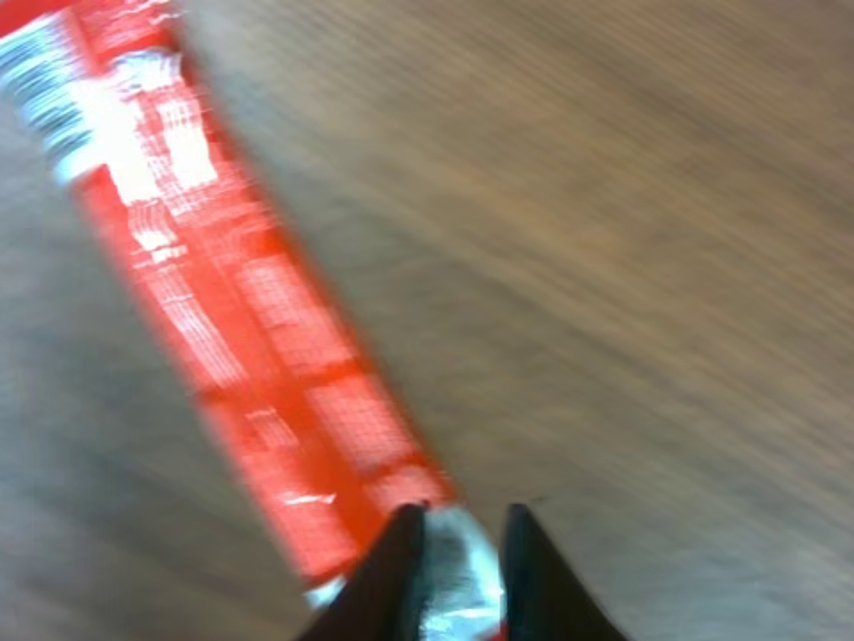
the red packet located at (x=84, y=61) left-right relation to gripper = left
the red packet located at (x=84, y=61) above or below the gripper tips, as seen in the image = above
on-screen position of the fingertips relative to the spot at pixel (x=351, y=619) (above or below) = above
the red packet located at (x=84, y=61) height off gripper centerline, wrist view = up: 7 centimetres
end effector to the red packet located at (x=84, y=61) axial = 4 centimetres
